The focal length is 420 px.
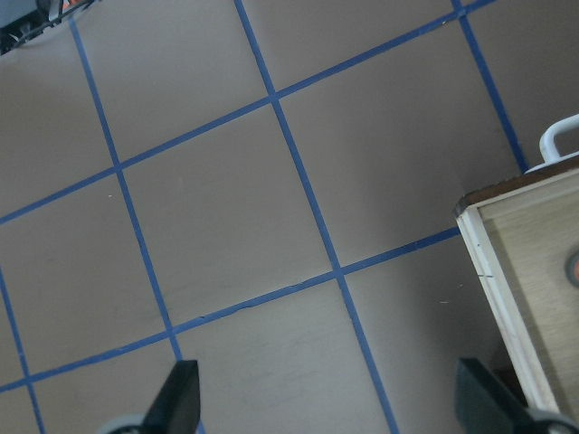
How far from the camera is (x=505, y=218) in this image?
378 mm

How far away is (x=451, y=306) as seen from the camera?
1.610 ft

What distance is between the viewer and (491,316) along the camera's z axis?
0.481 m

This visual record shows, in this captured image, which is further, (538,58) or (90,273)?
(90,273)

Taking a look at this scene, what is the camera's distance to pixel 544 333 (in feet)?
1.181

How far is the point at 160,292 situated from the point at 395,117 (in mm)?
385

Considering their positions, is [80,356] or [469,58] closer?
[469,58]

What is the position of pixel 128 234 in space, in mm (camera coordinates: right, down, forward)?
(-231, 26, 586)

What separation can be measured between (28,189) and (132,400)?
0.347m

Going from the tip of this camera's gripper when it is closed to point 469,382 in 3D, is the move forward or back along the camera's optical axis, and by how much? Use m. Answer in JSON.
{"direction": "back", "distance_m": 0.026}

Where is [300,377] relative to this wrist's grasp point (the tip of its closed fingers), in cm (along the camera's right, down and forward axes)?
(-0.2, 14.4, 36.6)

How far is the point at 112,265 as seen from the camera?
0.589 meters

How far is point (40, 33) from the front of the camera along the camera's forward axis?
2.061 feet

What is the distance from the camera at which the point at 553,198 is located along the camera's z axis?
364 mm

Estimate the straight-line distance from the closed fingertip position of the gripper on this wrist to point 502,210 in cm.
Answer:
27.3

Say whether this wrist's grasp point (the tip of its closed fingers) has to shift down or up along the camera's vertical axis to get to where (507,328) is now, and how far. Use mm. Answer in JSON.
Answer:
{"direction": "down", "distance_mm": 35}

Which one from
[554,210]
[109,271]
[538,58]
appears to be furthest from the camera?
[109,271]

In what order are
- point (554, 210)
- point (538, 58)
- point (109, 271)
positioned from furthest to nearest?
point (109, 271) → point (538, 58) → point (554, 210)

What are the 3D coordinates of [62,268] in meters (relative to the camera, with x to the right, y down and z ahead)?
(-0.334, 0.075, 0.607)

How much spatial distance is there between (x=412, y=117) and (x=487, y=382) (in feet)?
1.396

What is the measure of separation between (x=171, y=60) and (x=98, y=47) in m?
0.121

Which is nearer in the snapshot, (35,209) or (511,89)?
(511,89)

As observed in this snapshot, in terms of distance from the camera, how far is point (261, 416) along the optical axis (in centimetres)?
53.6

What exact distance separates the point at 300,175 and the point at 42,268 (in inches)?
16.07

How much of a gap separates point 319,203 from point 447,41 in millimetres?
247

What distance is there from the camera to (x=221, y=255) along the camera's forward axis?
555 millimetres

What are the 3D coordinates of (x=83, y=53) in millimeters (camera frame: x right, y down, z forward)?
(-307, -238, 611)
